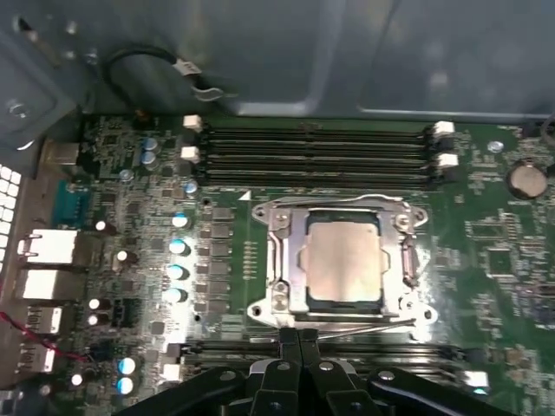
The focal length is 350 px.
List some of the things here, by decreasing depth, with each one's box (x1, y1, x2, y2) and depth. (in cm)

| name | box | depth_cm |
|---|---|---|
| cylindrical capacitor | [142, 138, 160, 154] | 20.5 |
| cylindrical capacitor | [141, 152, 160, 171] | 20.2 |
| black cable | [540, 113, 555, 147] | 20.0 |
| cylindrical capacitor | [183, 179, 199, 198] | 19.8 |
| green motherboard | [52, 116, 555, 416] | 19.5 |
| black cable | [101, 45, 211, 120] | 19.4 |
| cylindrical capacitor | [172, 212, 191, 228] | 19.3 |
| cylindrical capacitor | [169, 238, 191, 256] | 18.9 |
| cylindrical capacitor | [95, 220, 117, 236] | 18.8 |
| cylindrical capacitor | [166, 264, 189, 280] | 18.6 |
| cylindrical capacitor | [116, 250, 138, 264] | 18.4 |
| cylindrical capacitor | [162, 288, 187, 303] | 18.3 |
| cylindrical capacitor | [87, 314, 110, 327] | 17.9 |
| cylindrical capacitor | [88, 298, 112, 310] | 17.8 |
| cylindrical capacitor | [118, 357, 137, 375] | 17.4 |
| cylindrical capacitor | [116, 377, 134, 395] | 17.2 |
| red wire | [0, 311, 88, 361] | 14.9 |

